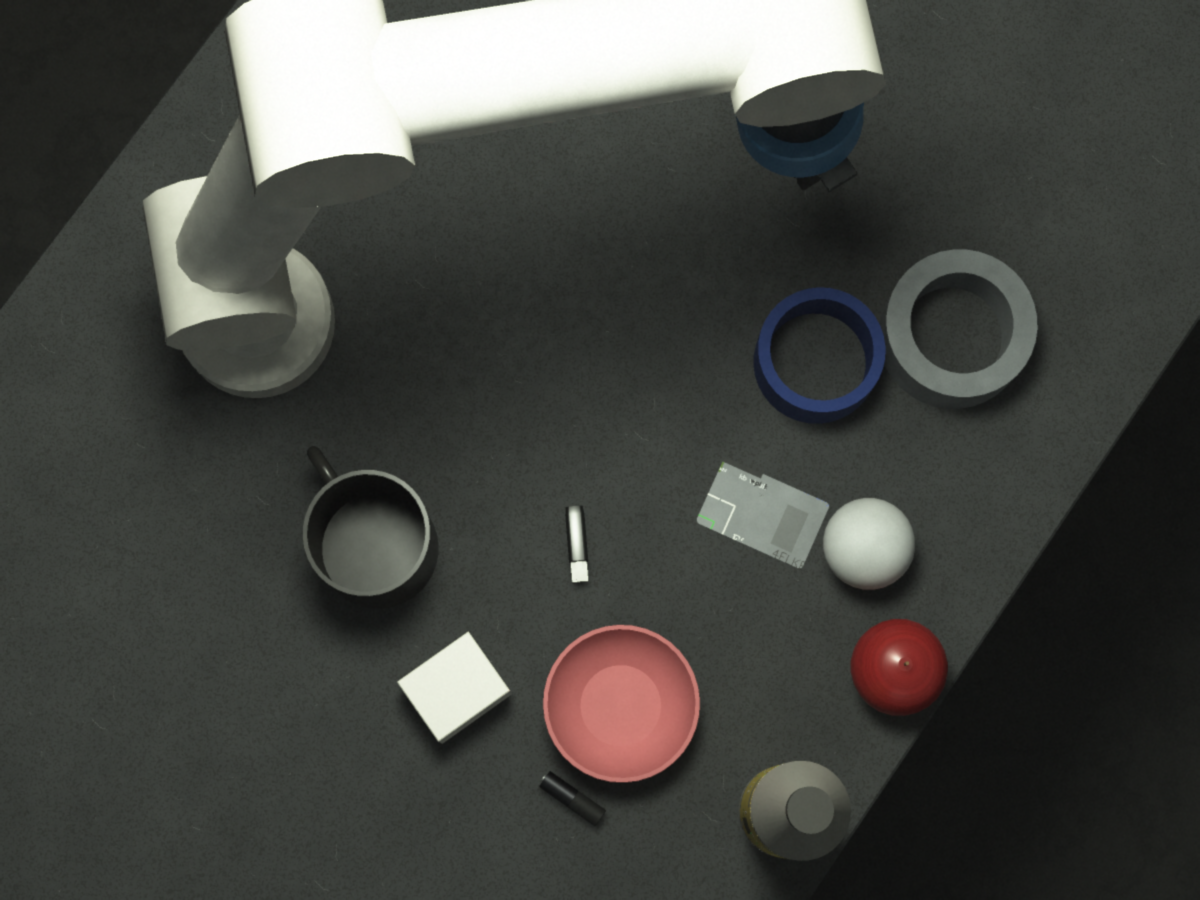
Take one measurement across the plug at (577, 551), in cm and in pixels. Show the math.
Actual size ≈ 5.7 cm
Edge pixels: (574, 506), (580, 582)
Size in the image = sqrt((580 - 574)^2 + (582 - 506)^2) = 76 px
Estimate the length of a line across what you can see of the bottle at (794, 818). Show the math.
Actual size ≈ 6.4 cm
Edge pixels: (794, 761), (794, 859)
Size in the image = 859 - 761 = 98 px
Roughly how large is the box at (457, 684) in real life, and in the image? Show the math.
Actual size ≈ 6.1 cm
Edge pixels: (419, 712), (489, 663)
Size in the image = sqrt((489 - 419)^2 + (712 - 663)^2) = 85 px
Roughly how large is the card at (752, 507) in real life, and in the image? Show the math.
Actual size ≈ 8.6 cm
Edge pixels: (710, 489), (815, 536)
Size in the image = sqrt((815 - 710)^2 + (536 - 489)^2) = 115 px
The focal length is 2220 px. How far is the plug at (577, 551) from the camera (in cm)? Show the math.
Depth = focal length * actual size / size in the image = 2220 * 5.7 / 76 = 166.5 cm
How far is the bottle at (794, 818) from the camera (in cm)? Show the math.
Depth = focal length * actual size / size in the image = 2220 * 6.4 / 98 = 145.0 cm
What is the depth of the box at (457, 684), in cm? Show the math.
Depth = focal length * actual size / size in the image = 2220 * 6.1 / 85 = 159.3 cm
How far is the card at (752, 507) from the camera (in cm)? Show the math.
Depth = focal length * actual size / size in the image = 2220 * 8.6 / 115 = 166.0 cm
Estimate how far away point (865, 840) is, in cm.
232.0
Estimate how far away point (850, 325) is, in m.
1.671
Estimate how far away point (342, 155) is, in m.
1.170
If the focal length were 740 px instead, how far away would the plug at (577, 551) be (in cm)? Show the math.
Depth = focal length * actual size / size in the image = 740 * 5.7 / 76 = 55.5 cm
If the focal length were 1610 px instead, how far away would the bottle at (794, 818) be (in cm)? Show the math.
Depth = focal length * actual size / size in the image = 1610 * 6.4 / 98 = 105.1 cm
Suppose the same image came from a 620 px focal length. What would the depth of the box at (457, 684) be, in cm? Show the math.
Depth = focal length * actual size / size in the image = 620 * 6.1 / 85 = 44.5 cm
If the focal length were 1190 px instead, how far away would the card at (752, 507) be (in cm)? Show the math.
Depth = focal length * actual size / size in the image = 1190 * 8.6 / 115 = 89.0 cm
